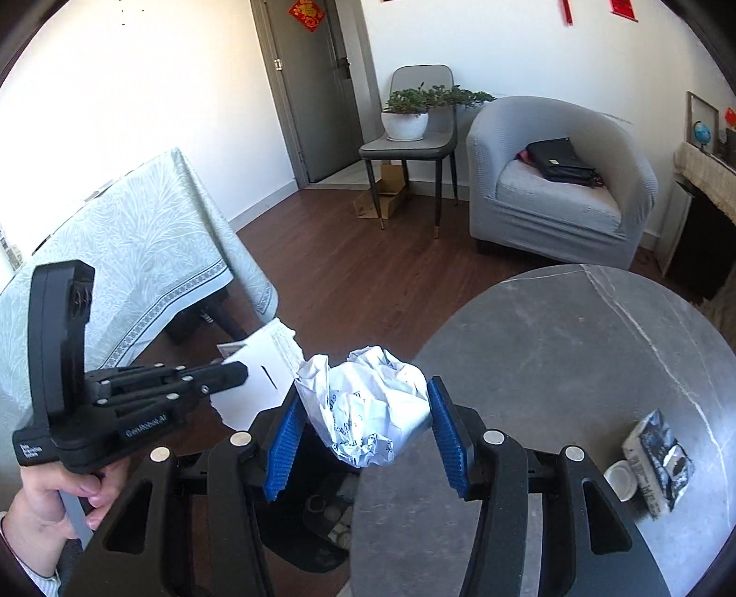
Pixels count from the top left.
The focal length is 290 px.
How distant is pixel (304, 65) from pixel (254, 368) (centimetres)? 250.4 centimetres.
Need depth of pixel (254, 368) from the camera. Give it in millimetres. 202 millimetres.
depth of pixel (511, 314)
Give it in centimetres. 24.2 centimetres.
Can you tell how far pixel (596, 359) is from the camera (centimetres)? 18.7 centimetres.
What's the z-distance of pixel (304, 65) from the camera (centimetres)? 171.4 centimetres.
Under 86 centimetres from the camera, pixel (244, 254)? Yes.
